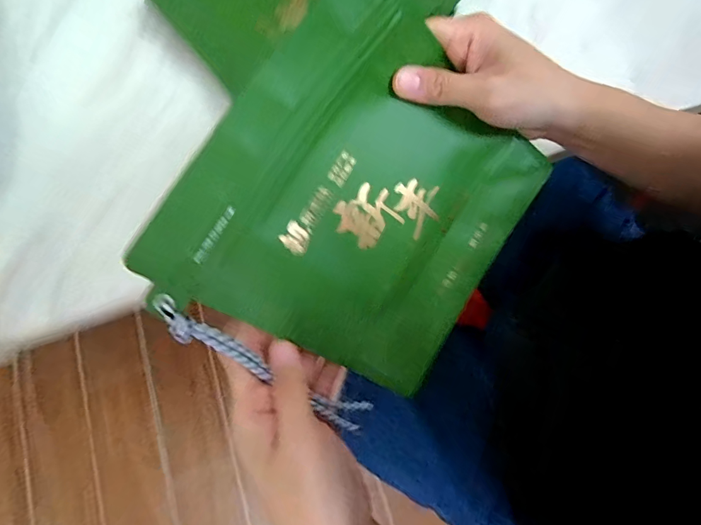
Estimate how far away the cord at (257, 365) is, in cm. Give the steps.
Edges: (149, 299), (361, 411)
Actual size ≈ 13.5 cm
Size in pixels = √((361 − 149)² + (411 − 299)²) = 240 px
Focal length ≈ 410 px
Distance from the camera = focal length × actual size ÷ size in pixels = 410 × 13.5 ÷ 240 = 23.1 cm
